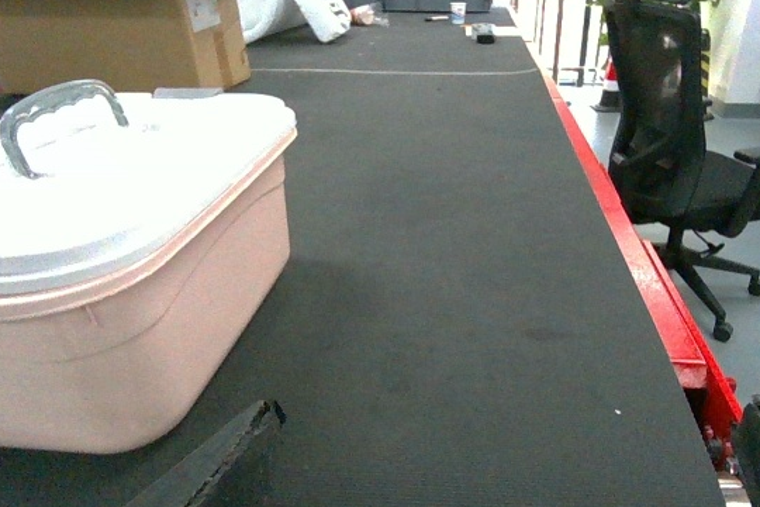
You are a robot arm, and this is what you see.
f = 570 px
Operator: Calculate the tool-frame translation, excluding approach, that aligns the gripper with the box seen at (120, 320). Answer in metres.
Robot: Shift 0.189 metres left and 0.094 metres down.
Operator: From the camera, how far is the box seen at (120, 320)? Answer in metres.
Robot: That's 0.301 metres.
